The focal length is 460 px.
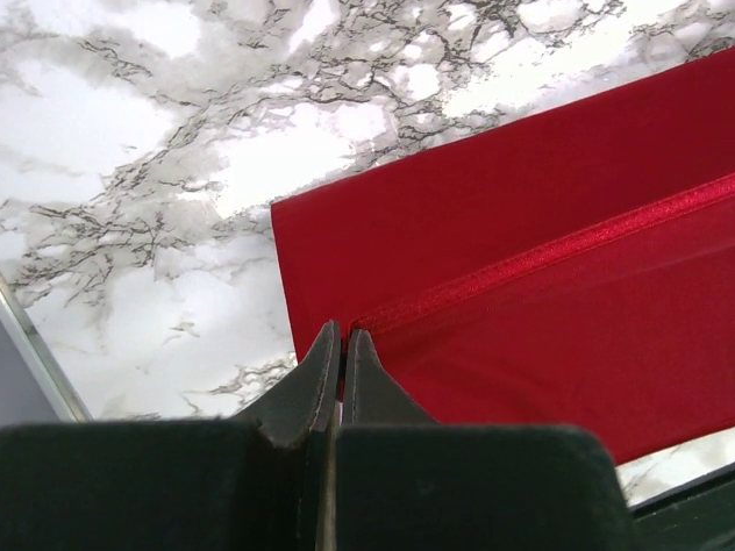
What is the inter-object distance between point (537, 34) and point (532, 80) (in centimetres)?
2.8

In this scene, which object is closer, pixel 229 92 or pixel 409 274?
pixel 409 274

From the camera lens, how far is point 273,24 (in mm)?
272

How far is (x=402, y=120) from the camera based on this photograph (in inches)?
11.32

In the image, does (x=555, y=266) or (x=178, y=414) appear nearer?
(x=555, y=266)

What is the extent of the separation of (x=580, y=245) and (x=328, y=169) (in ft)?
0.510

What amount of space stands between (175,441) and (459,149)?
267 millimetres

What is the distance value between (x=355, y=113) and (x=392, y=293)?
133 millimetres

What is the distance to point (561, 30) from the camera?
0.284 metres

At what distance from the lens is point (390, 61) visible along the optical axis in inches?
11.04

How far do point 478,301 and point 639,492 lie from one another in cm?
26.3

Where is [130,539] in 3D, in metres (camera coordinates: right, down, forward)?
(-0.015, 0.017, 0.028)

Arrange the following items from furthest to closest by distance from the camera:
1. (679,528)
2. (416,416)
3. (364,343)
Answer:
1. (679,528)
2. (364,343)
3. (416,416)

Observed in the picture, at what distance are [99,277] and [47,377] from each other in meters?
0.080

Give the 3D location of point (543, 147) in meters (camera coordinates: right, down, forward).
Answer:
(0.100, -0.073, 0.258)

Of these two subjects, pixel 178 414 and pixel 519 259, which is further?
pixel 178 414

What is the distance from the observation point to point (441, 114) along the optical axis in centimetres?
28.8

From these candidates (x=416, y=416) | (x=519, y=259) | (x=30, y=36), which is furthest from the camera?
(x=30, y=36)

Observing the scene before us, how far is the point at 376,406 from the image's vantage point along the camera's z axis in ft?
0.268

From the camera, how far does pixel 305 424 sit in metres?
0.072

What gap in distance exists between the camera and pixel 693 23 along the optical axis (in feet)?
0.948

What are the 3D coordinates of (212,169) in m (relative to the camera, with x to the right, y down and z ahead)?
(-0.097, -0.066, 0.285)

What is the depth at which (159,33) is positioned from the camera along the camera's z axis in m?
0.268
